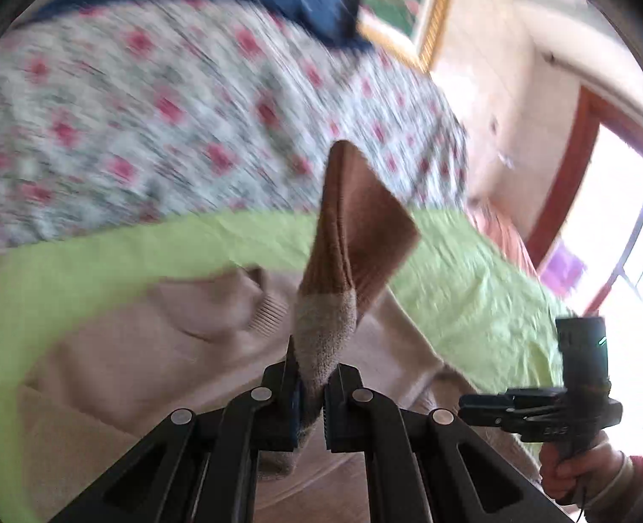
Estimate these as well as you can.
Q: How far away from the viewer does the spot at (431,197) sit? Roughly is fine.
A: That's 74 cm.
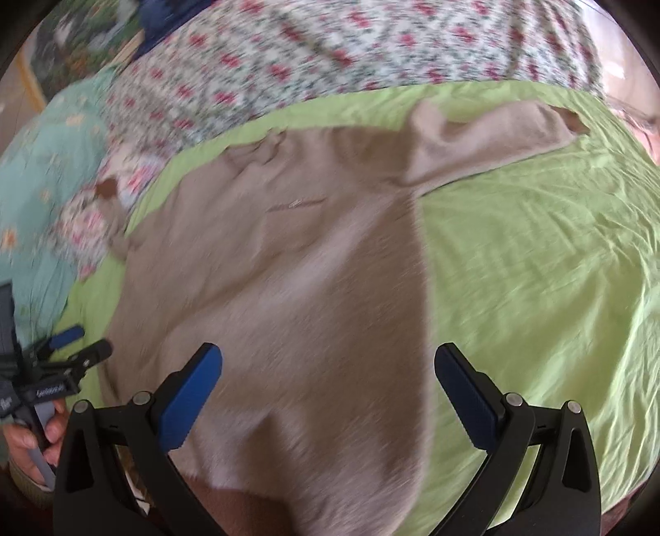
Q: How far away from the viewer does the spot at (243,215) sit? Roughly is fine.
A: That's 32 cm.
